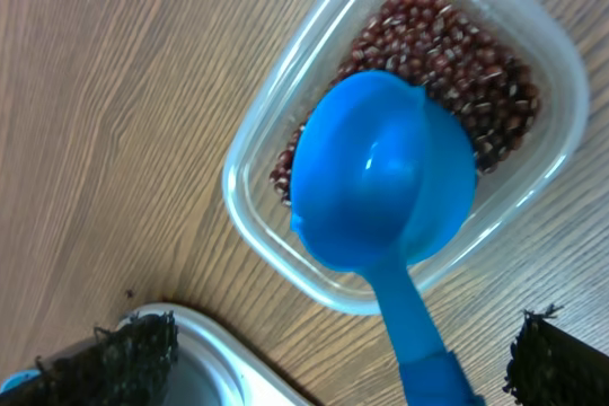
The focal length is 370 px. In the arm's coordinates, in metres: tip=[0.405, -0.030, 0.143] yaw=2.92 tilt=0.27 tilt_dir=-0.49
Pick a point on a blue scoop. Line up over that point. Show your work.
Blue scoop: pixel (384, 179)
Where the gripper would land: (399, 207)
Offset right in the image ≈ -0.009 m
Offset up in the image ≈ 0.011 m
Image right, in the arm's axes = (cos(yaw), sin(yaw)) = (cos(2.92), sin(2.92)) = (-0.976, 0.220)
Image up, in the arm's axes = (-sin(yaw), cos(yaw)) = (-0.220, -0.976)
Move = offset right × image right + offset up × image up = -0.009 × (-0.976, 0.220) + 0.011 × (-0.220, -0.976) = (0.006, -0.013) m
New position = tip + move = (0.405, -0.030) + (0.006, -0.013) = (0.411, -0.043) m
Length of the move = √(0.006² + (-0.013)²) = 0.014 m
Lined up before the move (within 0.02 m)? 0.014 < 0.02, so yes
